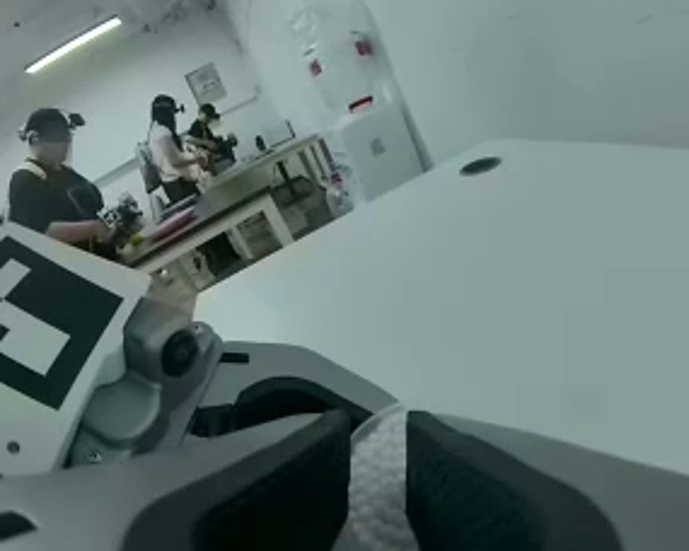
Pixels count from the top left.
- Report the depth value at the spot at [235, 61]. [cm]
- about 480.3 cm
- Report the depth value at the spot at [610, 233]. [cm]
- about 28.4 cm
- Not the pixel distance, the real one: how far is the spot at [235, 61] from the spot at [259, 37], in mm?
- about 1909 mm
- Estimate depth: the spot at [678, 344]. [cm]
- about 17.7 cm
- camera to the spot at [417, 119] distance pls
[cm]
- about 134.4 cm
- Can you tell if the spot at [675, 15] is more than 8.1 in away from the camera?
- yes
